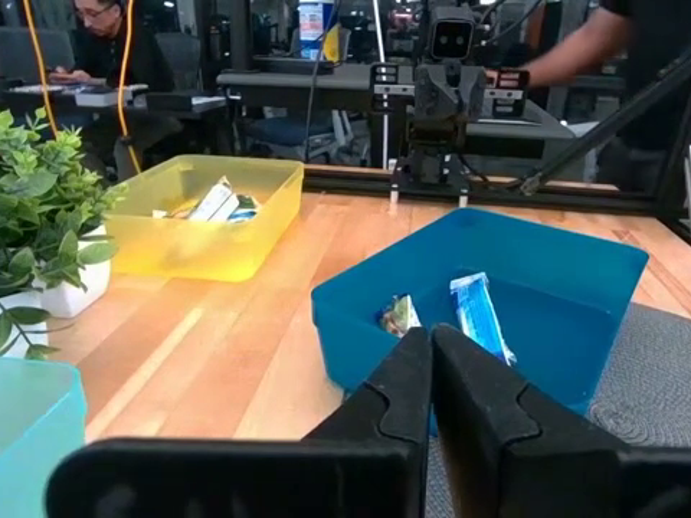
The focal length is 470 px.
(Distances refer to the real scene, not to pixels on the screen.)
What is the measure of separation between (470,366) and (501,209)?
69.4 centimetres

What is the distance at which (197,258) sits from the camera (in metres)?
0.489

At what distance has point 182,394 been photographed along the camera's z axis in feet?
1.133

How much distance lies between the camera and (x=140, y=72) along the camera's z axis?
2444 millimetres

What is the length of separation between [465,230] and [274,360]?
0.835 ft

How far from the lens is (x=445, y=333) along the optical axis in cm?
9.6

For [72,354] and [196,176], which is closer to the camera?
[72,354]

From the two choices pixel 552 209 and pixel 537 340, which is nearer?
pixel 537 340

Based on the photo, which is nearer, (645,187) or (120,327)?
(120,327)

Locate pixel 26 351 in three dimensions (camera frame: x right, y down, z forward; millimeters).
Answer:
(-215, 63, 324)

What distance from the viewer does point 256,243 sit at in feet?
1.658

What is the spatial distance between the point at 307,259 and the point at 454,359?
47.5 centimetres

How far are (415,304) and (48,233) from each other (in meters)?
0.309

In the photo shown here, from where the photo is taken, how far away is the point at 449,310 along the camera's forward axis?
0.449m

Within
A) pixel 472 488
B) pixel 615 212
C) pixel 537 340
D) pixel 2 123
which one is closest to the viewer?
pixel 472 488

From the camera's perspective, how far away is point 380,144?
3.442 feet

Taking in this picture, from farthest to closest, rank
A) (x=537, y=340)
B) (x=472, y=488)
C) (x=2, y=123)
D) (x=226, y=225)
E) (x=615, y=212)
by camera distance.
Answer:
(x=615, y=212), (x=226, y=225), (x=537, y=340), (x=2, y=123), (x=472, y=488)

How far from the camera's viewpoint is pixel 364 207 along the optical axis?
28.63 inches

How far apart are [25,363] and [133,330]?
0.153 m

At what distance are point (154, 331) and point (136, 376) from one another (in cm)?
6.0

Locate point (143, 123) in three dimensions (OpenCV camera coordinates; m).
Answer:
(-0.925, -0.624, 2.190)

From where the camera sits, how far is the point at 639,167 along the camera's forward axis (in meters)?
0.796

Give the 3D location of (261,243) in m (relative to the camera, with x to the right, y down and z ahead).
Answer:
(-0.093, -0.017, 0.524)
